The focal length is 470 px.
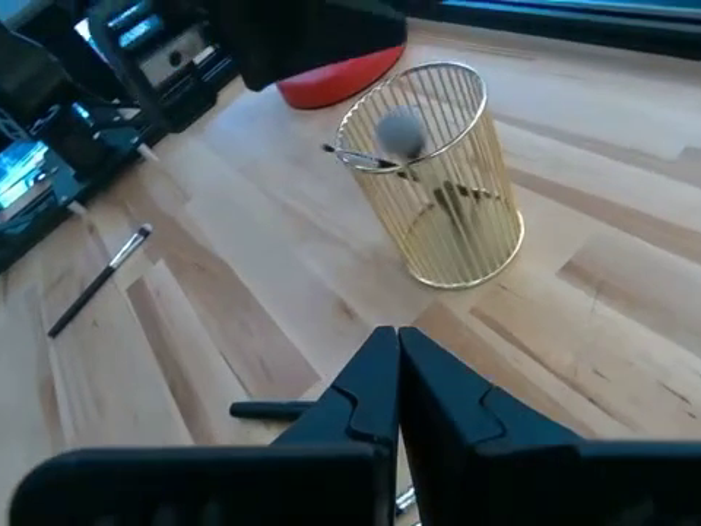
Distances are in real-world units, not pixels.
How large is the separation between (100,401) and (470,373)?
362 mm

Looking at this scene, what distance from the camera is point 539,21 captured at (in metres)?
0.389

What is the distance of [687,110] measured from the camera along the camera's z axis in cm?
28.6

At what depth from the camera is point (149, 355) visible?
0.368 metres

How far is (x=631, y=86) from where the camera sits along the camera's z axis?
1.037ft

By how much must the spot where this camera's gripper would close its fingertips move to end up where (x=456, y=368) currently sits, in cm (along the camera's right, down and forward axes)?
(0.6, 0.0, -2.7)

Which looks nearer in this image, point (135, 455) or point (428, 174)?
point (135, 455)

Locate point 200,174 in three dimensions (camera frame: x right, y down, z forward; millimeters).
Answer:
(-158, -94, 504)

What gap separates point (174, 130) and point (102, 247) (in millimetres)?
340

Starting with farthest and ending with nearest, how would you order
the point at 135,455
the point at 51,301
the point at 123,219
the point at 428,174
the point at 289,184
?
1. the point at 123,219
2. the point at 51,301
3. the point at 289,184
4. the point at 428,174
5. the point at 135,455

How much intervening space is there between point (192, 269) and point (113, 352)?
0.092 meters

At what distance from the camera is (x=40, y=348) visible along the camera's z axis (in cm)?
44.0

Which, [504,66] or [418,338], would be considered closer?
[418,338]

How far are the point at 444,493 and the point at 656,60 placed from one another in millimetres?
363

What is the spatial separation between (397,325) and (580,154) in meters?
0.162

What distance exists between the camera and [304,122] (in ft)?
1.566

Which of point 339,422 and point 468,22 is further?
point 468,22

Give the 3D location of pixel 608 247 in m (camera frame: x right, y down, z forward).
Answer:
(0.141, -0.008, 0.256)

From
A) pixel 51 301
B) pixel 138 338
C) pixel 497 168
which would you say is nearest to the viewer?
pixel 497 168

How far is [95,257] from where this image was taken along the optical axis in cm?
49.6

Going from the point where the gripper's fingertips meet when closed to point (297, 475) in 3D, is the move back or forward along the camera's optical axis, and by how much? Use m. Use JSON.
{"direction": "back", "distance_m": 0.074}

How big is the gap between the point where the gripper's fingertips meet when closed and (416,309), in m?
0.181

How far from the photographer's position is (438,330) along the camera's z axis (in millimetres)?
272

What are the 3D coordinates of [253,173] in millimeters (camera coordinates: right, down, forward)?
(-94, -87, 461)

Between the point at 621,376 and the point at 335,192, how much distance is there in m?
0.247

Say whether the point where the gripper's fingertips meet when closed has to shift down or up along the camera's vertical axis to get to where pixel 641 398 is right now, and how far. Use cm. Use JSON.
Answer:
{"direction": "down", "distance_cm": 4.2}

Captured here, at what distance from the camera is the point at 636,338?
8.77 inches
